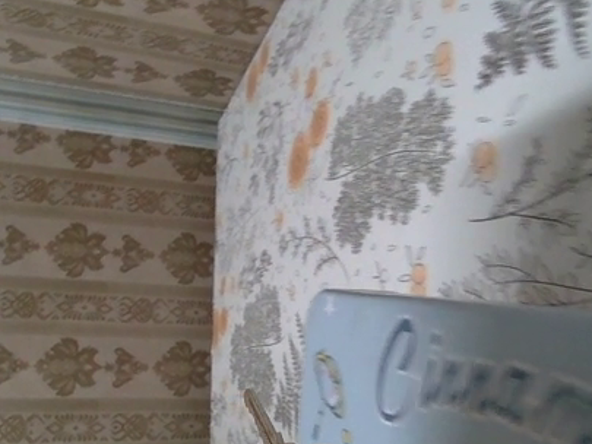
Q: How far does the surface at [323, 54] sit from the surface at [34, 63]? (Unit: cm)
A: Around 43 cm.
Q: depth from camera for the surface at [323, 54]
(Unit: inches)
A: Around 15 in.
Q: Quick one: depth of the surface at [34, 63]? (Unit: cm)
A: Around 67 cm.
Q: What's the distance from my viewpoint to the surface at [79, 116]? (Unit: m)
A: Around 0.73 m.
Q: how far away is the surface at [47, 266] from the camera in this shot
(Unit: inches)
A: Around 27 in.
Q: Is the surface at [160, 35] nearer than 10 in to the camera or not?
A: No.
